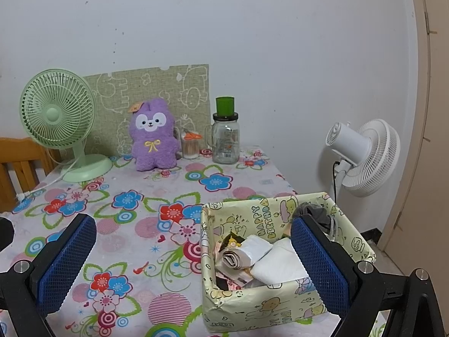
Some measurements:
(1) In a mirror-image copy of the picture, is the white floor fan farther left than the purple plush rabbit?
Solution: yes
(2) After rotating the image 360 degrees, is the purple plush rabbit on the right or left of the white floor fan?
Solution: left
